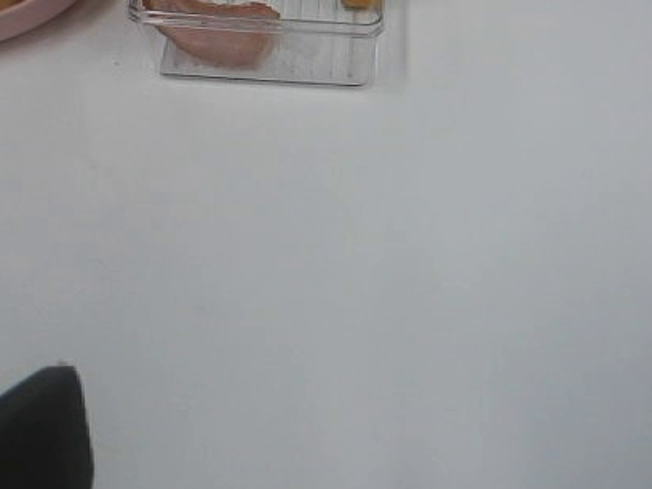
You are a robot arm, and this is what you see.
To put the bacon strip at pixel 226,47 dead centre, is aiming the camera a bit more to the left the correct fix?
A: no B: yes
B
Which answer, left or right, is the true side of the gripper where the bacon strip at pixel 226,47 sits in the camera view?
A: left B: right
A
